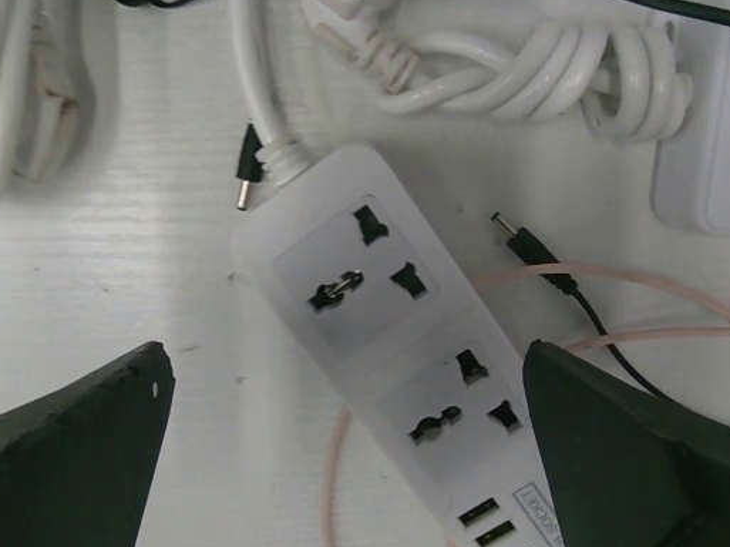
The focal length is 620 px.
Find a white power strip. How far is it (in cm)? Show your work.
Position in the image: (342, 255)
Edges: (379, 442), (510, 342)
Size in the image = √((510 − 379)² + (442 − 342)²) = 165 px
Real size ≈ 4.8 cm
Distance from the camera = focal length × real size / size in the image = 620 × 4.8 / 165 = 18.0 cm
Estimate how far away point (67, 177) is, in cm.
20.0
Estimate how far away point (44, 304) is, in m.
0.21
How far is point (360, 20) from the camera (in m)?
0.17
